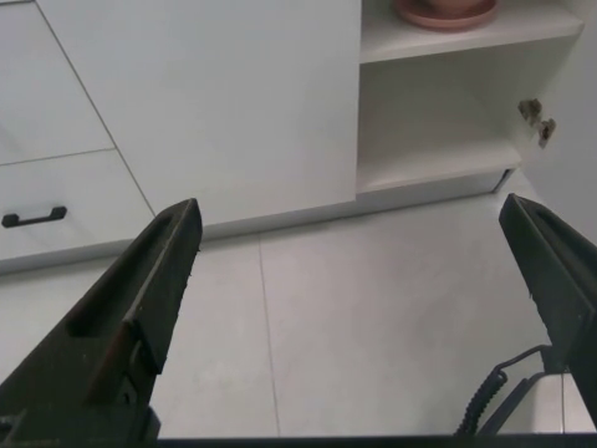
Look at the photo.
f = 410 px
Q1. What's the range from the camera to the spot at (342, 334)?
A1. It's 30.7 inches away.

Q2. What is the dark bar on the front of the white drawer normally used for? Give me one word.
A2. Pulling

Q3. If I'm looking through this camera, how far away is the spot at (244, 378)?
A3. 29.3 inches or so.

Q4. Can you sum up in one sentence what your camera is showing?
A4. I see white cabinets above a pale tiled floor, with my dark gripper fingers at the sides of the view.

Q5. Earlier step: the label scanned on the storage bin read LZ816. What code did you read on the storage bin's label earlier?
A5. The label on the storage bin read LZ816.

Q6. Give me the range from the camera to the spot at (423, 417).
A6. 26.6 inches or so.

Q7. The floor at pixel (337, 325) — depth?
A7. Its depth is about 31.2 inches.

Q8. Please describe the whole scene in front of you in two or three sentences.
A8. A row of white cabinets stands on a light tiled floor, and one section is open, showing shelves with pink dishware on the upper one. A drawer on the left has a dark handle. My dark gripper fingers frame the view, and a black cable is visible at the lower right.

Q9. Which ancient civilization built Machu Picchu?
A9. The Inca

